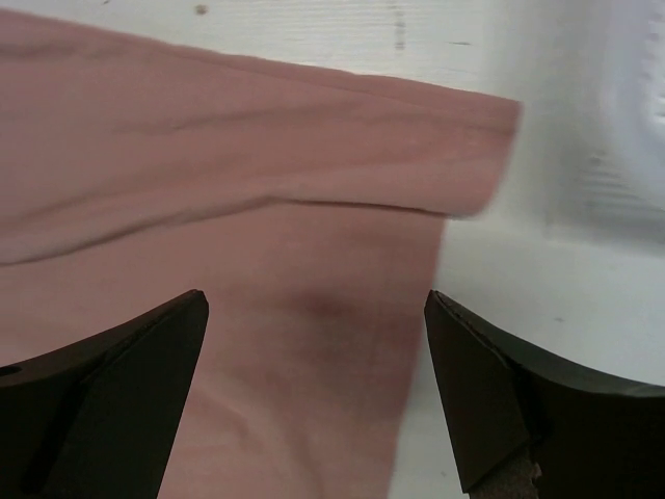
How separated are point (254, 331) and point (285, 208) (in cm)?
7.7

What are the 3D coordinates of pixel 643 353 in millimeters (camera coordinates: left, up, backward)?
(-178, -56, -231)

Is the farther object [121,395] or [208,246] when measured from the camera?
[208,246]

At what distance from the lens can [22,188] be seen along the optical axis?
247mm

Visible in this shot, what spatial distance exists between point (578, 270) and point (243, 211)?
19.4 centimetres

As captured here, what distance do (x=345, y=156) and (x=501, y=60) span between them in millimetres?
97

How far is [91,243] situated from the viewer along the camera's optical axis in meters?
0.25

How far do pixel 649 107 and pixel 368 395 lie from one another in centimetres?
21.9

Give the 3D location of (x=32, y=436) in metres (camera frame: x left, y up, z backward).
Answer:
(0.047, -0.028, -0.063)

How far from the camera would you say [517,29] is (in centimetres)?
21.2

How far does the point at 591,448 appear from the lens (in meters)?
0.06

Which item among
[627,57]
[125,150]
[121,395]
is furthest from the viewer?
[125,150]

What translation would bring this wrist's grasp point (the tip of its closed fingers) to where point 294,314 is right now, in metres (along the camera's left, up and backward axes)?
(0.017, -0.019, -0.096)

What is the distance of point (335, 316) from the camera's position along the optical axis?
9.58 inches

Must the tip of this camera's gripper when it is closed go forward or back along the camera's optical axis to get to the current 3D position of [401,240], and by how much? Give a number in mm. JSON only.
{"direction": "forward", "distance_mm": 84}

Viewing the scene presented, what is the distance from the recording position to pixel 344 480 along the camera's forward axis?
10.17 inches

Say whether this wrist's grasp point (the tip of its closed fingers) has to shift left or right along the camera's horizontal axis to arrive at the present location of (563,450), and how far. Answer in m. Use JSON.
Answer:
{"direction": "right", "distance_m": 0.042}

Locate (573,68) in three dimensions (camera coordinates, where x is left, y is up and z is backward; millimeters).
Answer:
(-127, 99, -212)

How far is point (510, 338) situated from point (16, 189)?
288 millimetres

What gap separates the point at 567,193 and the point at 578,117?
1.58 inches

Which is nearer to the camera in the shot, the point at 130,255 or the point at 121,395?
the point at 121,395

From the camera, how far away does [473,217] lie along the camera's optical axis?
22.8cm

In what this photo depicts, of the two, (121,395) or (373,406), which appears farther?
(373,406)

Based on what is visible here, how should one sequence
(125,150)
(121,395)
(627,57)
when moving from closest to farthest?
(121,395) < (627,57) < (125,150)

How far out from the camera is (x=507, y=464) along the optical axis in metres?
0.08

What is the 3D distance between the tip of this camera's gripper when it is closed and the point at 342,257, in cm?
9.1

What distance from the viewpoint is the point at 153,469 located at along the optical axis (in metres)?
0.11
